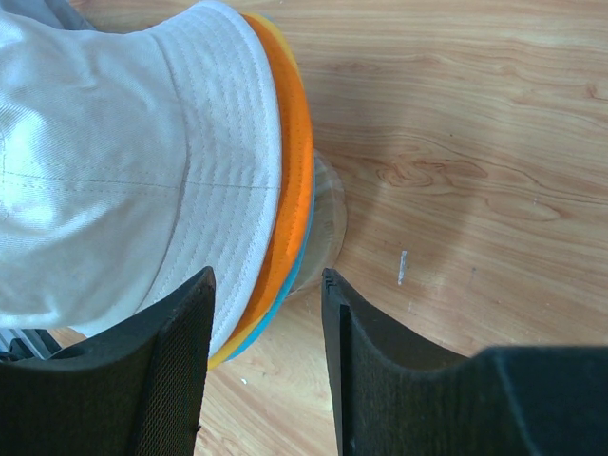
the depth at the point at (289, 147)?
21.1 cm.
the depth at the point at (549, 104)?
27.5 cm.
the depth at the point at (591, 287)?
25.2 cm.
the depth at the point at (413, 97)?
32.7 cm.
